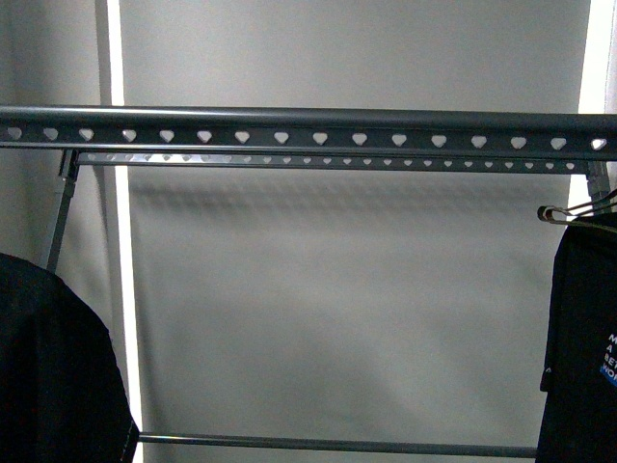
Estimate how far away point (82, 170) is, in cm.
109.3
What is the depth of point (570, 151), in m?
0.516
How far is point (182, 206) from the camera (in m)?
1.262
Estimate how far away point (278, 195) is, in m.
1.265
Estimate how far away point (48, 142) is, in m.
0.551
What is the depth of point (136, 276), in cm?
133.6
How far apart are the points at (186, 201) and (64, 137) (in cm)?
71.0
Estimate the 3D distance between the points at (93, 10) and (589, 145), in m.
1.440
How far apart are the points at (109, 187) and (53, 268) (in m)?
0.343
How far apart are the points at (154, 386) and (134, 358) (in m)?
0.138
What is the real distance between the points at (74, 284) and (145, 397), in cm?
51.0
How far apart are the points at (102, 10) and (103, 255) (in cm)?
83.0
